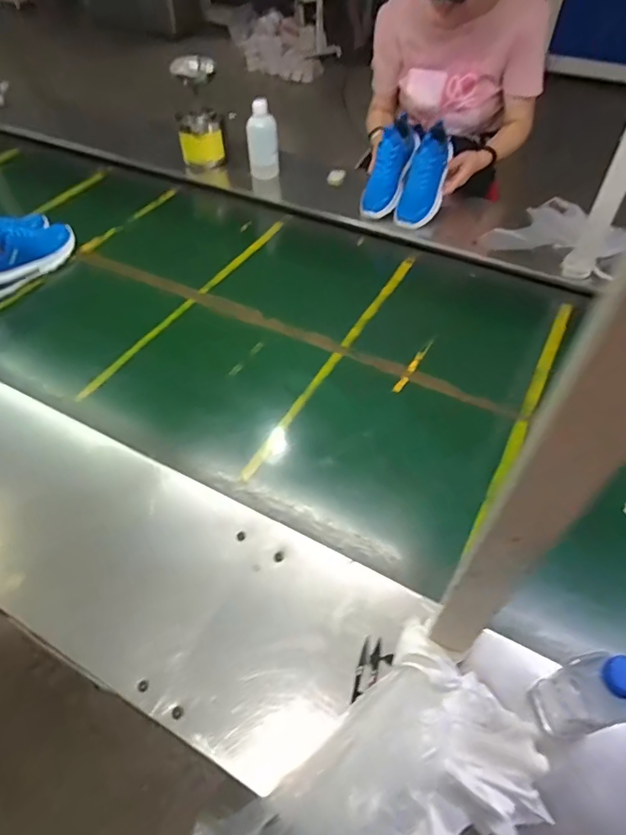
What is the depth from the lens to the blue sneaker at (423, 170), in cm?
116.1
